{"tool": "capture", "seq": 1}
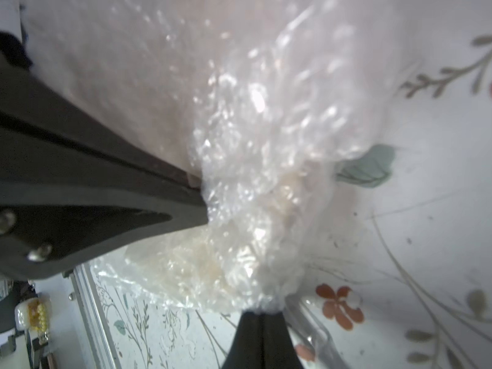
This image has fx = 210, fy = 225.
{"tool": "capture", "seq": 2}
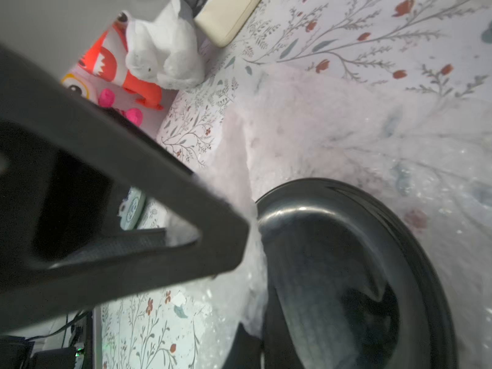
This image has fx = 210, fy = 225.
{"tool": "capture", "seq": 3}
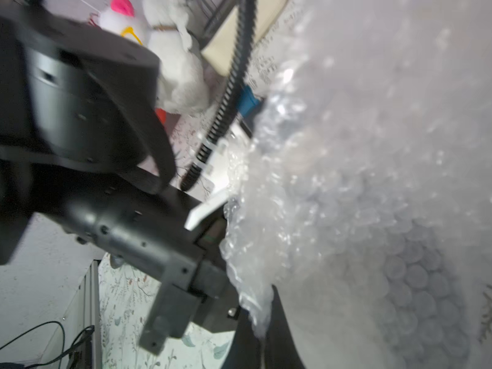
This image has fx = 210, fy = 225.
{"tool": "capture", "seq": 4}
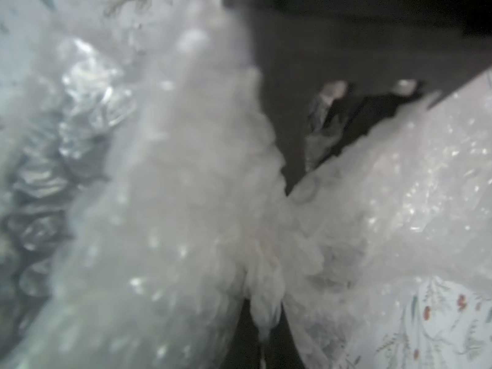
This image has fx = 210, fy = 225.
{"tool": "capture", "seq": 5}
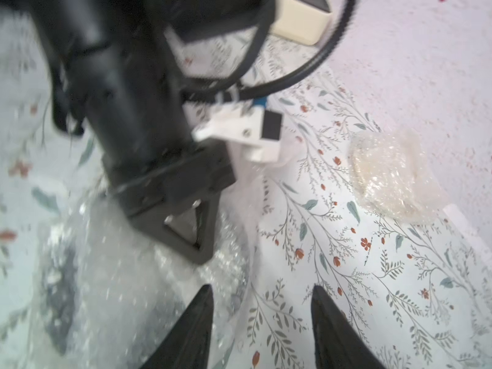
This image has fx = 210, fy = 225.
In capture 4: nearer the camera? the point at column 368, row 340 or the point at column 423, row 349 the point at column 368, row 340
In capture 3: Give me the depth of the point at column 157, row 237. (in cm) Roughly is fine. approx. 12 centimeters
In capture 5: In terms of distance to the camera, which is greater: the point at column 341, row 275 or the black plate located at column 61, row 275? the point at column 341, row 275
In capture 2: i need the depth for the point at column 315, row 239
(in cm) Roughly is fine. approx. 15 centimeters
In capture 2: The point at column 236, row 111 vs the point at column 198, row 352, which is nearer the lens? the point at column 198, row 352
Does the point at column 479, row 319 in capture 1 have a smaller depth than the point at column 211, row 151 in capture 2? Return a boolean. true
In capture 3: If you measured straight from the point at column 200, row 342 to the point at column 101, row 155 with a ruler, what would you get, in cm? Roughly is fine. approx. 22 centimeters
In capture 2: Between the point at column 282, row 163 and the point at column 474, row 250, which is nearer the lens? the point at column 474, row 250
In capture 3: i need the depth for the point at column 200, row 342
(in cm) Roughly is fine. approx. 24 centimeters
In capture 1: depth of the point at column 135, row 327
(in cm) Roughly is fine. approx. 21 centimeters
